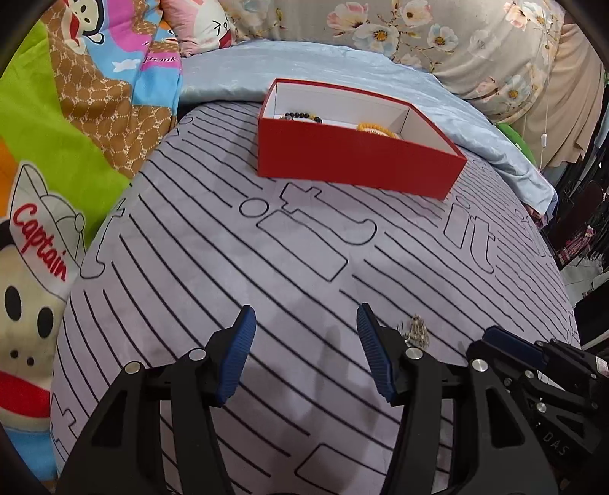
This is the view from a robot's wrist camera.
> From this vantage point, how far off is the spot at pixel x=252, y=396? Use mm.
Roughly 116 mm.
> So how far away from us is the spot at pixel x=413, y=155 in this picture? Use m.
Roughly 0.205 m.
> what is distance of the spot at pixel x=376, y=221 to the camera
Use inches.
Roughly 8.4 in.
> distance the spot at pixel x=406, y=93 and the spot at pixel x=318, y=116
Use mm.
Roughly 352 mm.
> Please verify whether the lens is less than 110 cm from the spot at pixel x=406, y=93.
Yes.
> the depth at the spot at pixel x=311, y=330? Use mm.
Roughly 146 mm.
